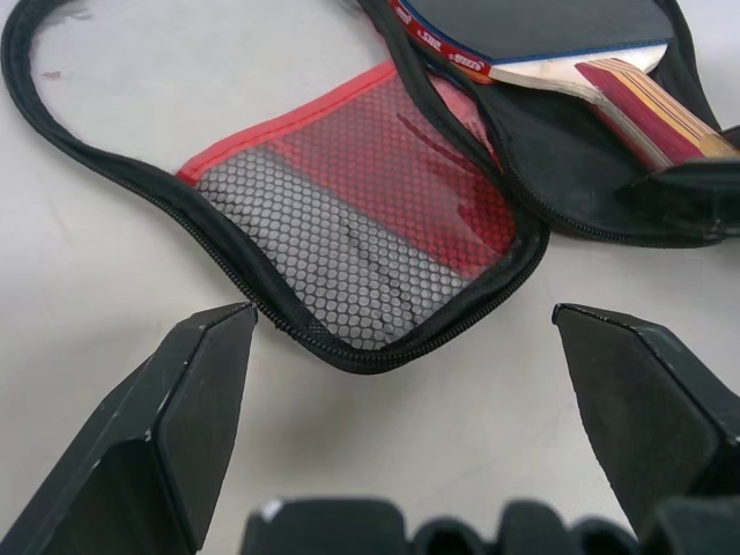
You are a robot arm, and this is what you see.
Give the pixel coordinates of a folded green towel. Can't see any folded green towel
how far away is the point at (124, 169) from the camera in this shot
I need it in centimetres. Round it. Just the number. 15
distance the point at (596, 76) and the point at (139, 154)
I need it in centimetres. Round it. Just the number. 19
